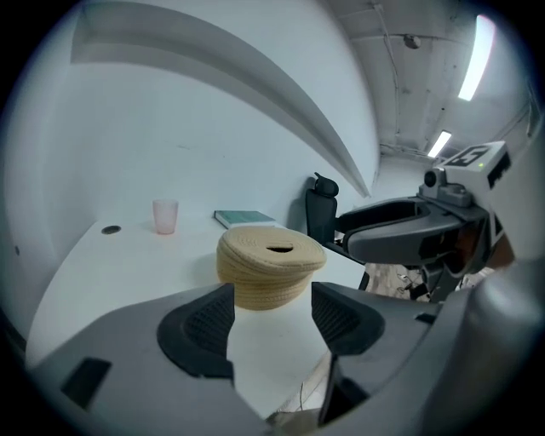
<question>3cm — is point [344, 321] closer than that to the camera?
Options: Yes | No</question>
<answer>No</answer>
